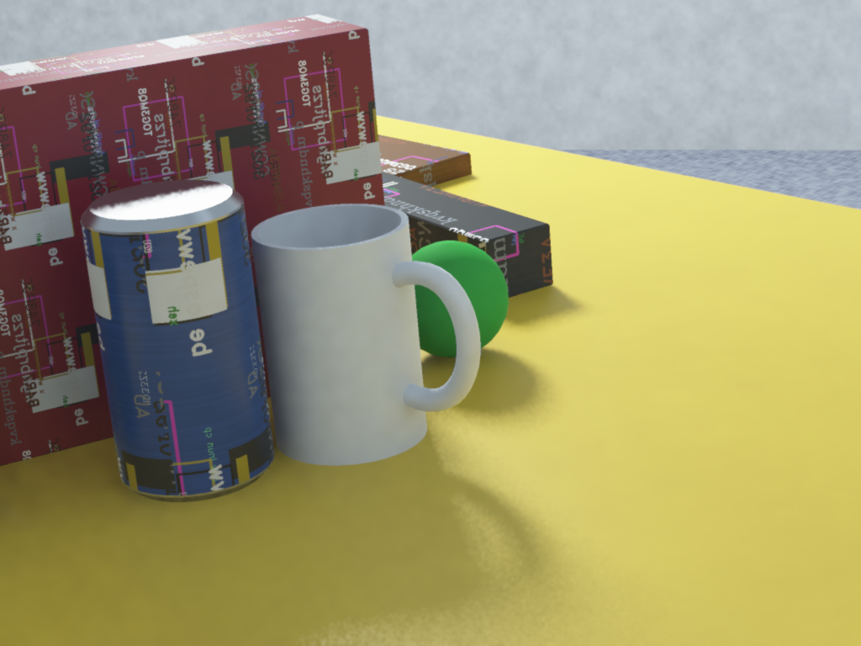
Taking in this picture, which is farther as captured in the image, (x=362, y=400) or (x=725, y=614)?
(x=362, y=400)

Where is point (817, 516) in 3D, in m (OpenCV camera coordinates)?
(0.147, 0.074, 0.665)

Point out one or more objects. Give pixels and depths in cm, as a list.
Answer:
- mug [351,333]: 72.7 cm

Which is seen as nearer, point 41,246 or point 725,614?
point 725,614

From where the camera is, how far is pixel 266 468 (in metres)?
0.739

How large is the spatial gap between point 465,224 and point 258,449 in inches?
10.24

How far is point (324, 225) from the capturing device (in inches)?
30.60

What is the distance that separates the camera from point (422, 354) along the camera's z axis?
86.6 centimetres

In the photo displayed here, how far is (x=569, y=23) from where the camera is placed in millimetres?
4299

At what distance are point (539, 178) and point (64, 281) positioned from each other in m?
0.464

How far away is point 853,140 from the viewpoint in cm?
417.4

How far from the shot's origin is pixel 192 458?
71.4 centimetres

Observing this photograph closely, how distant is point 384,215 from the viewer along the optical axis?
30.14 inches

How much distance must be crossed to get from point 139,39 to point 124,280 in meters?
4.126

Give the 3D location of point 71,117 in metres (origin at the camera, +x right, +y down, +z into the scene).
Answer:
(-0.153, -0.088, 0.748)

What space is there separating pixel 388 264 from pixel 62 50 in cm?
423.6

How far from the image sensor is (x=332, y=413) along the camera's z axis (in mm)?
739

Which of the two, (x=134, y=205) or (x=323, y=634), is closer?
(x=323, y=634)
